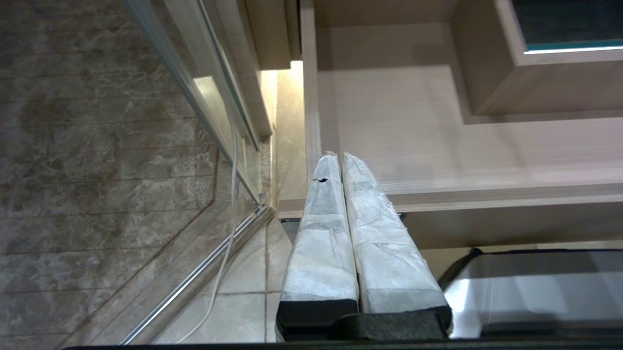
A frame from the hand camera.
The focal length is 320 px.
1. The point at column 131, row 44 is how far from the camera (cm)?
87.8 cm.
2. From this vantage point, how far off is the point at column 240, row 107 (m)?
0.571 m.
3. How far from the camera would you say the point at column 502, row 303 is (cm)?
41.9 cm.
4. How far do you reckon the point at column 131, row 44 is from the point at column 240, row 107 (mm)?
545 mm.
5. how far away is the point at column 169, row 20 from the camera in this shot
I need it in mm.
280 mm.
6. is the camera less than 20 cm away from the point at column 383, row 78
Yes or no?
No.
